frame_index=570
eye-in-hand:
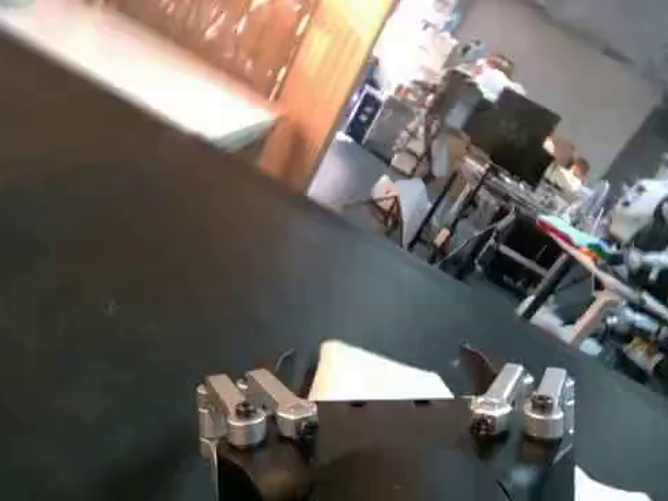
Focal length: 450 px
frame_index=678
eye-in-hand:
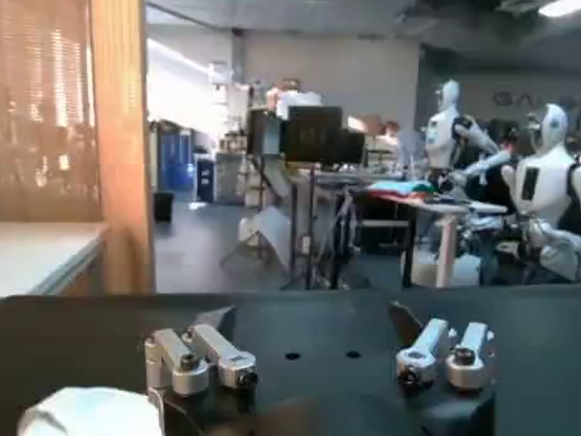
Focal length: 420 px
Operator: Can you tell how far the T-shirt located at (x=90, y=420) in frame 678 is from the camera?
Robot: Roughly 33.6 centimetres.
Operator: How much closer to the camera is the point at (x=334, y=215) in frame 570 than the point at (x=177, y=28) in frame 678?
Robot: 448.1 centimetres.
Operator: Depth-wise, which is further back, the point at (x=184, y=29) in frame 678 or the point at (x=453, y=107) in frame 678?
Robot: The point at (x=184, y=29) in frame 678.
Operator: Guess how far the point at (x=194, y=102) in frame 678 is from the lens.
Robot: Roughly 530.2 centimetres.
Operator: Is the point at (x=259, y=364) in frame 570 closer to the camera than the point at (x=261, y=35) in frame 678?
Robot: Yes.
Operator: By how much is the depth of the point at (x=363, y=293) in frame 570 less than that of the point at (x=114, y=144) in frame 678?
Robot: 74.8 centimetres.
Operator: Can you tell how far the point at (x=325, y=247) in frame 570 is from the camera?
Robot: Roughly 51.7 centimetres.
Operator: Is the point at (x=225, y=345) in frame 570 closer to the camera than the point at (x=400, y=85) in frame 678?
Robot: Yes.
